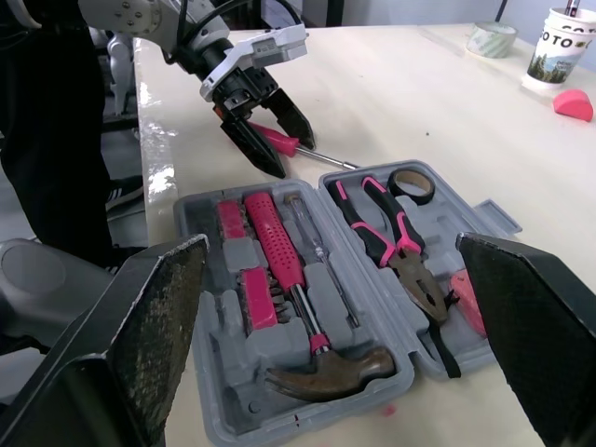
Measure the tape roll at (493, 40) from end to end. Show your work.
Physical span ≈ 7.7 cm
Endpoints: (472, 33), (511, 46)
Span in the image = √((511 − 472)² + (46 − 33)²) = 41 px
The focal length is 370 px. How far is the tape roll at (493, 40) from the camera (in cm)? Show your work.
Distance from the camera = focal length × physical span ÷ span in the image = 370 × 7.7 ÷ 41 = 69.5 cm
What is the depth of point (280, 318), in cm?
23.4
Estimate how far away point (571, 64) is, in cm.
56.1
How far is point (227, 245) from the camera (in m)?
0.27
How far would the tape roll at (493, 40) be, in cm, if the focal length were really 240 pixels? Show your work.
Distance from the camera = focal length × physical span ÷ span in the image = 240 × 7.7 ÷ 41 = 45.1 cm
